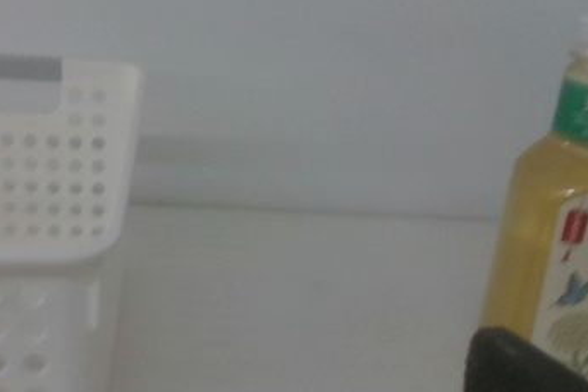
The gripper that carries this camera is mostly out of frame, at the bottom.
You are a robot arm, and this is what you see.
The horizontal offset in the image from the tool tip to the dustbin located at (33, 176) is 0.12 meters to the left.
